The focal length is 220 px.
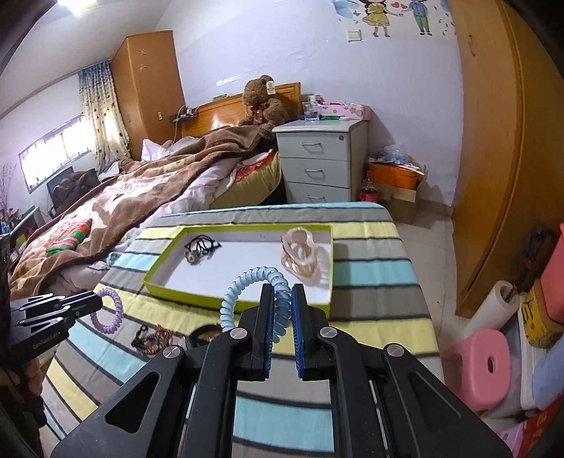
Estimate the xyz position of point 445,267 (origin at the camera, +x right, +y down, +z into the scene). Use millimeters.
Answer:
(808, 154, 832)

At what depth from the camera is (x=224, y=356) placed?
0.210 feet

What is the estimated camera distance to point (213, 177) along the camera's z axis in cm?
89.0

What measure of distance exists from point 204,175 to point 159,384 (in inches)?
36.45

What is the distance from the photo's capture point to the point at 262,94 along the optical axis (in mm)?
1093

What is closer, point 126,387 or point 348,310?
point 126,387

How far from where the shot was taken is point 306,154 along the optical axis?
1021 millimetres

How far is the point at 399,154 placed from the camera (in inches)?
43.07

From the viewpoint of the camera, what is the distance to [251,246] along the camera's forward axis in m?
0.367

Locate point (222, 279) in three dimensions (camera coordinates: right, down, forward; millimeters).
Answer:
(-87, 64, 313)

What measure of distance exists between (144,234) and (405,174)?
1.209 meters

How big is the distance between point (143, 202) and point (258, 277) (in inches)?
33.75

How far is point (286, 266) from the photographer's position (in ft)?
1.000

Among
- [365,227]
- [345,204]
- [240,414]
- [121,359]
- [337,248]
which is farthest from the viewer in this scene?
[345,204]

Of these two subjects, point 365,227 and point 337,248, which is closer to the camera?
point 337,248

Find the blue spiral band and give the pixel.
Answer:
(260,282)

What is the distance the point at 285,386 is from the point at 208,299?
140 mm

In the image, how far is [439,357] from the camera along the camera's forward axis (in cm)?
16.1
